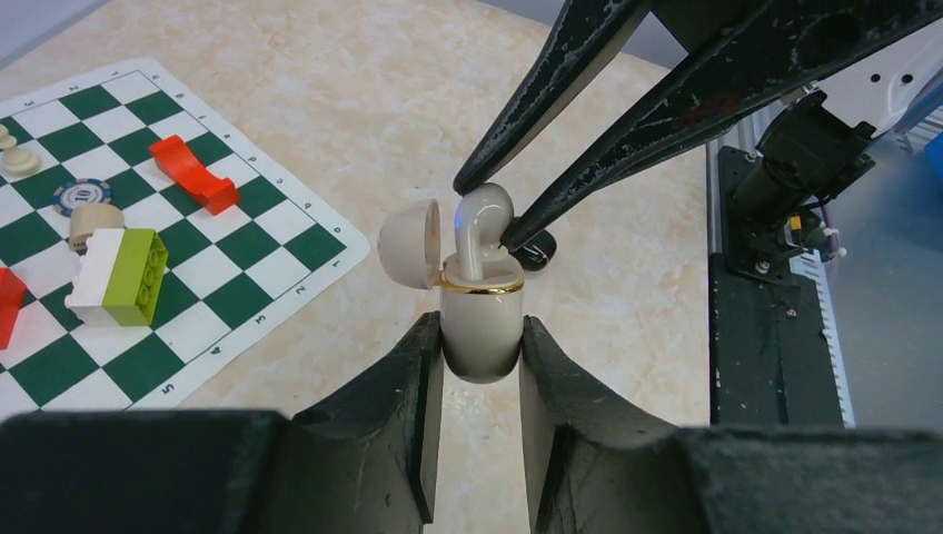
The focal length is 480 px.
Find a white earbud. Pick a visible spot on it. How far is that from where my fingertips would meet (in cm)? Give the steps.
Where the fingertips would meet: at (479, 329), depth ≈ 14.9 cm
White earbud: at (486, 208), depth ≈ 12.3 cm
Forward = object depth − fingertip depth = 12.3 − 14.9 = -2.6 cm
Right of the fingertips ≈ 0.2 cm
Down from the fingertips ≈ -3.4 cm
Total distance = √(forward² + right² + down²) = √((-2.6)² + 0.2² + (-3.4)²) = 4.3 cm
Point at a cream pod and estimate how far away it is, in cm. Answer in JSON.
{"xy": [479, 277], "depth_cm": 12.0}
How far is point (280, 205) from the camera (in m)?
0.42
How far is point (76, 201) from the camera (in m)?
0.38
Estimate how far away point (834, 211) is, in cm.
58.0
